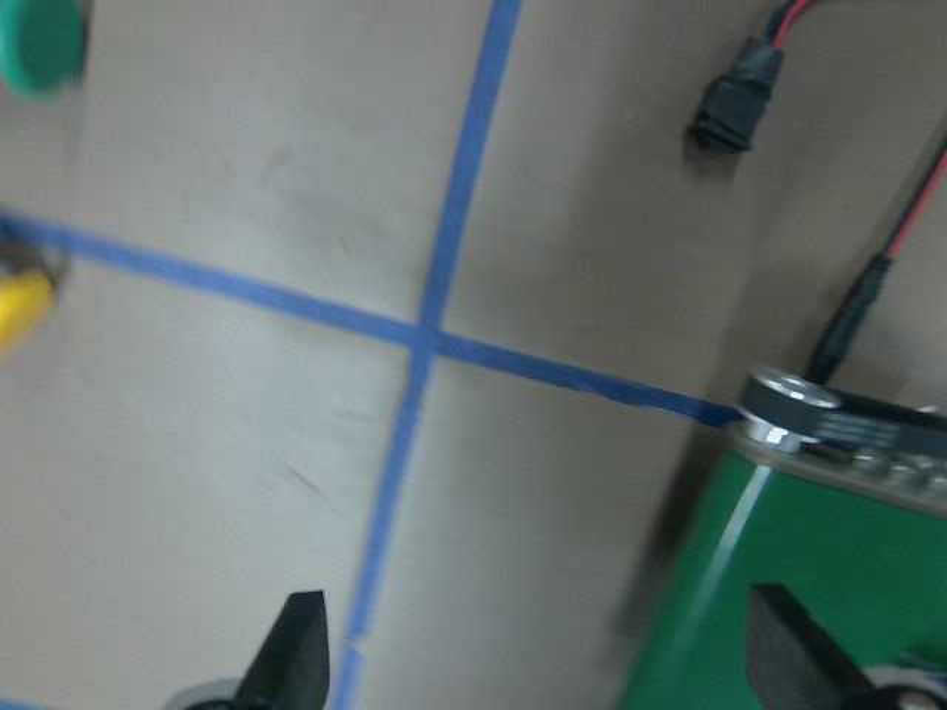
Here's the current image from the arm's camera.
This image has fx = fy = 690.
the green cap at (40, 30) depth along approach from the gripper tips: 3 in.
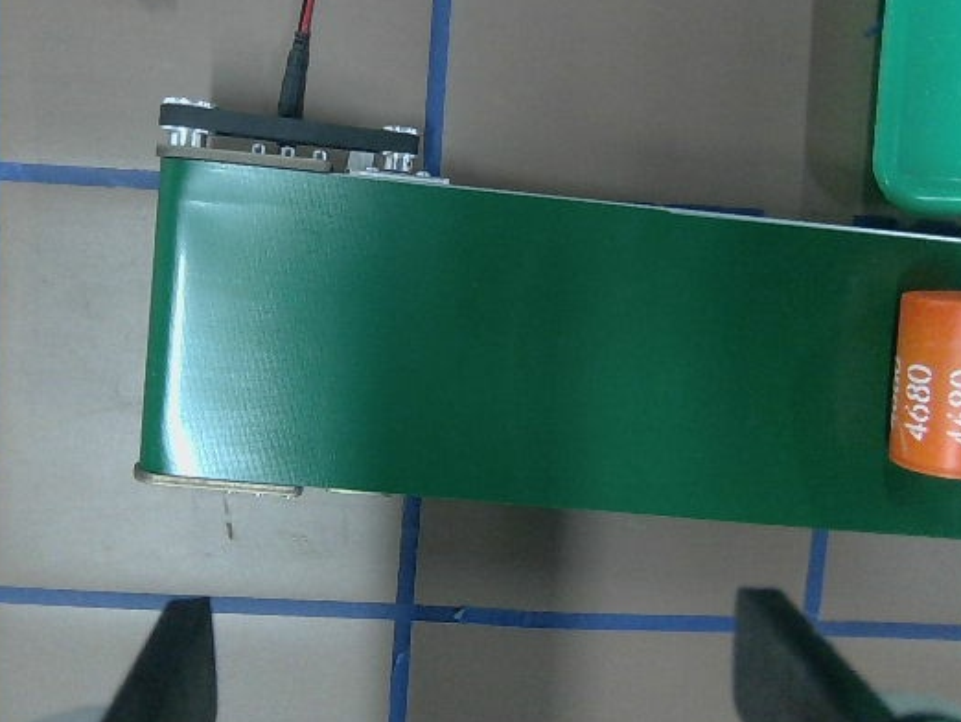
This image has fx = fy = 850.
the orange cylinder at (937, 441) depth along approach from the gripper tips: 9 in.
